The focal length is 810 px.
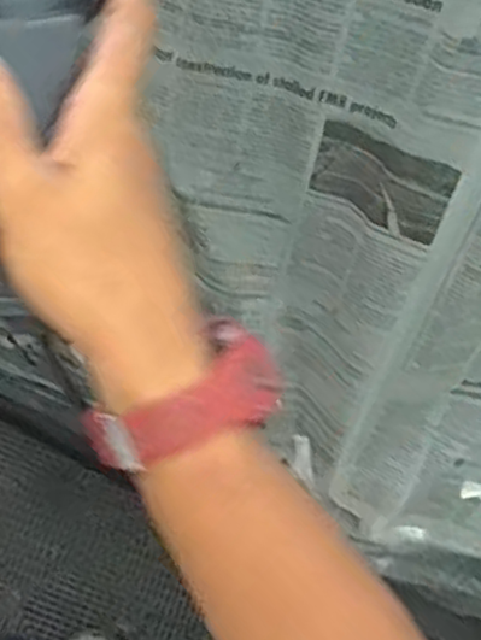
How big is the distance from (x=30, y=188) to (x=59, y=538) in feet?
4.508

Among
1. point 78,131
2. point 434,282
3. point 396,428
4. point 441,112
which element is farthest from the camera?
point 396,428

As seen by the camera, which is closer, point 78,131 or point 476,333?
point 78,131

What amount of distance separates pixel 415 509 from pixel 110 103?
1.660 feet

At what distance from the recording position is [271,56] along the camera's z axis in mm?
518

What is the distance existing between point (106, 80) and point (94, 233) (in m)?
0.064

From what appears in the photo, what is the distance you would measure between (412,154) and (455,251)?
0.245ft

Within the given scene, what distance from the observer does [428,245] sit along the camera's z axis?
545mm

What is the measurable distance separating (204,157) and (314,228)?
0.095 metres

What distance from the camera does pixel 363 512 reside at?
27.99 inches

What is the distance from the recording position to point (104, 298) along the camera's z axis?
29.4 centimetres

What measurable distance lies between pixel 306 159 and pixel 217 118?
67 millimetres

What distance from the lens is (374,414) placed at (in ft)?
2.151

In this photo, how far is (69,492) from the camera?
5.185ft

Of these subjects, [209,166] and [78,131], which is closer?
[78,131]

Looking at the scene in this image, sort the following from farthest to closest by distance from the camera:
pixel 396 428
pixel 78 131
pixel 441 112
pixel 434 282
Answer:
1. pixel 396 428
2. pixel 434 282
3. pixel 441 112
4. pixel 78 131

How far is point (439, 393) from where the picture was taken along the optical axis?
641mm

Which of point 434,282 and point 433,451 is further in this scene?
point 433,451

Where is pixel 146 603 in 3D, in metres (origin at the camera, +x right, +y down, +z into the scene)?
(-0.175, 0.525, 1.484)

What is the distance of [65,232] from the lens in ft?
0.939

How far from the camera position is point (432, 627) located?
1.471 metres

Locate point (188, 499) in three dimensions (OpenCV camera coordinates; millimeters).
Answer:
(-20, 68, 306)

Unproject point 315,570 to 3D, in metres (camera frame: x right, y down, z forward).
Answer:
(0.029, 0.098, 0.318)
